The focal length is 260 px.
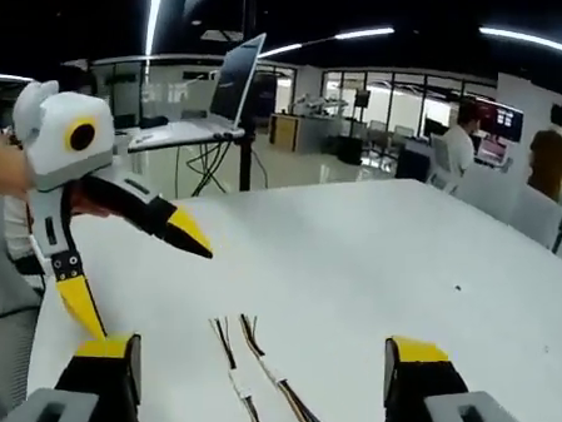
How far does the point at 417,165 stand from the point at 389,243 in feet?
11.442

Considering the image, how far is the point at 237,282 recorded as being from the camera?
0.344m

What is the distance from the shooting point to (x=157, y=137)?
56.8 centimetres

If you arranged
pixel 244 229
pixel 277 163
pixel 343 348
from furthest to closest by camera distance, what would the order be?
1. pixel 277 163
2. pixel 244 229
3. pixel 343 348

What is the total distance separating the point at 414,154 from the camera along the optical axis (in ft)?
11.339

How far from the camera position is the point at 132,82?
191.01 inches

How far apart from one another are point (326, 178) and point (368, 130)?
2.178m

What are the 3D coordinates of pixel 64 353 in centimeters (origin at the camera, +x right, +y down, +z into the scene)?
(-22.7, 15.1, 17.6)

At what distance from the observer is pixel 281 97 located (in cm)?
583.7

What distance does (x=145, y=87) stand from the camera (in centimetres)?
501.5

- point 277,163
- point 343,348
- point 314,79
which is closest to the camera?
point 343,348

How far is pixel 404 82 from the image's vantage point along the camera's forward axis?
456.9 cm

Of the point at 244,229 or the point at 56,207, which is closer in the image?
the point at 56,207

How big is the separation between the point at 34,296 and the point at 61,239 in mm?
214

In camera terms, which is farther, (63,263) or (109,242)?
(109,242)

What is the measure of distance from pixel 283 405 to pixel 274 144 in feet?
17.420

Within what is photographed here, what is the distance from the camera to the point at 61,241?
142mm

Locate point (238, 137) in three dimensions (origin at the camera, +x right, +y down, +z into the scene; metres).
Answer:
(-0.098, -0.176, 0.601)

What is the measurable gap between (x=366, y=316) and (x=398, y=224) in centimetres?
33.9

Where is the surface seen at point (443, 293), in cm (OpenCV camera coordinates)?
(26.3, 12.6, 34.7)

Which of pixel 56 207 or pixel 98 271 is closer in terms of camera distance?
pixel 56 207

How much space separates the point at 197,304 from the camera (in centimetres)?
29.3

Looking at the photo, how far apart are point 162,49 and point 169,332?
6.546 meters
